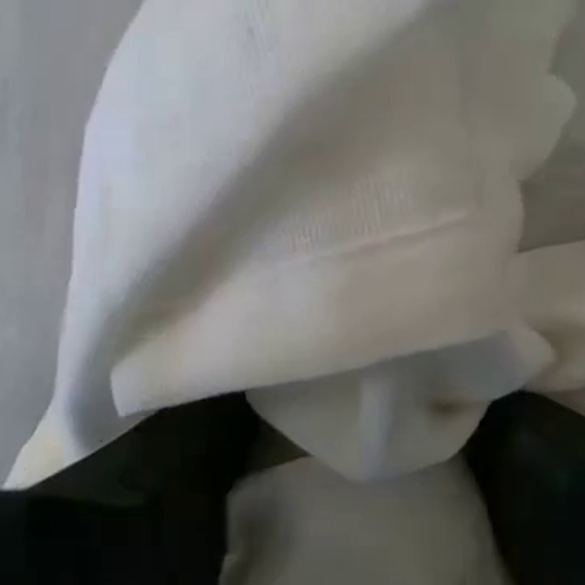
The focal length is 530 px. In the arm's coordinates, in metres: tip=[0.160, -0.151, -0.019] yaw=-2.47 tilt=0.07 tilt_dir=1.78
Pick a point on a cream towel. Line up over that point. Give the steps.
Cream towel: pixel (368, 426)
Spot straight below the gripper: (362, 389)
Gap right in the picture ≈ -0.001 m
Gap up in the picture ≈ 0.013 m (measured parallel to the ground, though from here the point appears below the landing spot)
Picture right, in the arm's axes = (cos(yaw), sin(yaw)) = (cos(-2.47), sin(-2.47)) = (-0.783, -0.622)
Picture up, in the arm's axes = (-sin(yaw), cos(yaw)) = (0.622, -0.783)
Move = gap right × picture right + gap up × picture up = -0.001 × (-0.783, -0.622) + 0.013 × (0.622, -0.783) = (0.009, -0.010) m
New position = tip + move = (0.160, -0.151) + (0.009, -0.010) = (0.169, -0.161) m
Length of the move = √(0.009² + (-0.010)²) = 0.013 m
Lined up before moving (within 0.02 m)? 0.013 < 0.02, so yes
